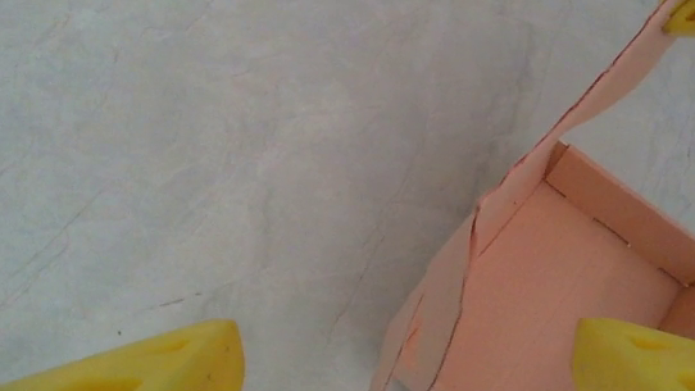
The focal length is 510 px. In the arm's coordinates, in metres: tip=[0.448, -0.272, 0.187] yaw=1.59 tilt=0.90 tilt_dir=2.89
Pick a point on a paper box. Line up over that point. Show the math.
Paper box: pixel (562, 246)
Where the gripper would land: (296, 361)
Error right in the picture: about 0.147 m
Error up in the picture: about 0.061 m
Picture right, in the arm's axes = (cos(yaw), sin(yaw)) = (cos(1.59), sin(1.59)) = (-0.019, 1.000)
Picture up, in the arm's axes = (-sin(yaw), cos(yaw)) = (-1.000, -0.019)
Move = error right * picture right + error up * picture up = 0.147 * (-0.019, 1.000) + 0.061 * (-1.000, -0.019) = (-0.064, 0.146) m
New position = tip + move = (0.448, -0.272) + (-0.064, 0.146) = (0.384, -0.126) m
Distance to move = sqrt((-0.064)^2 + 0.146^2) = 0.159 m
Lined up already (within 0.02 m)? 0.159 >= 0.02, so no
